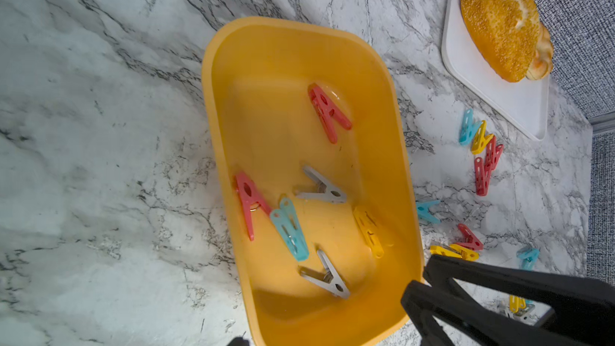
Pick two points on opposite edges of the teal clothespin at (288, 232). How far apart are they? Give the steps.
True size: about 5.3 cm
Edges: (279, 205), (298, 261)
Size in pixels = sqrt((298 - 279)^2 + (261 - 205)^2) = 59 px
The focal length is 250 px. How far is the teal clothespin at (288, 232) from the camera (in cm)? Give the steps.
Distance = focal length * true size / size in pixels = 250 * 5.3 / 59 = 22.5 cm
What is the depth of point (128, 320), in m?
0.179
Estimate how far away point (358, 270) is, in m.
0.271
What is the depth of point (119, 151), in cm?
18.2
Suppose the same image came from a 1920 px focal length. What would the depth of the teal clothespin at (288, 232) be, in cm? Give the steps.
Distance = focal length * true size / size in pixels = 1920 * 5.3 / 59 = 172.5 cm
